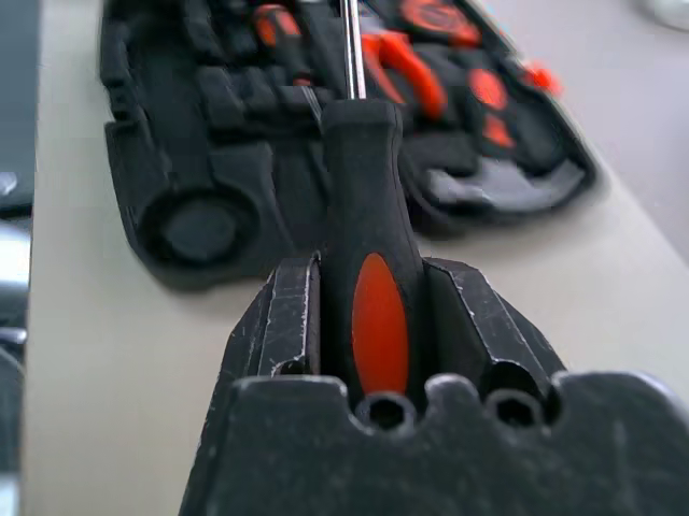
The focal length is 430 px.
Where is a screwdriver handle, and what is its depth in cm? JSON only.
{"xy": [360, 311], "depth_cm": 8.3}
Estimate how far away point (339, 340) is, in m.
0.081
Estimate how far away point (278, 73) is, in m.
0.281
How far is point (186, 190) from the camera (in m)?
0.223
